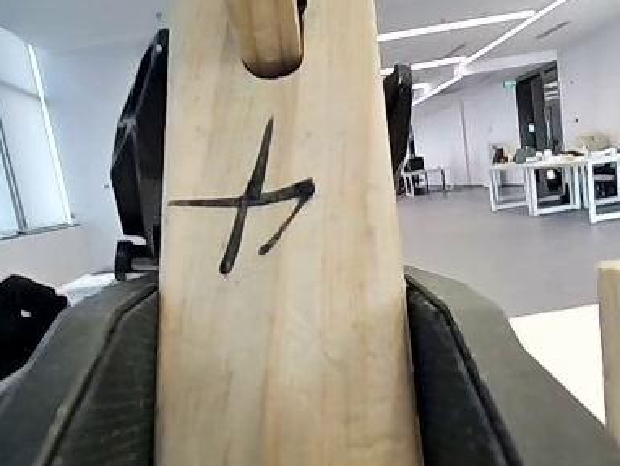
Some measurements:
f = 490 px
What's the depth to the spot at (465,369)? Approx. 2.5 in
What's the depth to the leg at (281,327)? Approx. 3.1 in
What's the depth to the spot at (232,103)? Approx. 3.6 in
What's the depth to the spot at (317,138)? Approx. 3.5 in
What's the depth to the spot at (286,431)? Approx. 2.9 in
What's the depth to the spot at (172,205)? Approx. 3.4 in
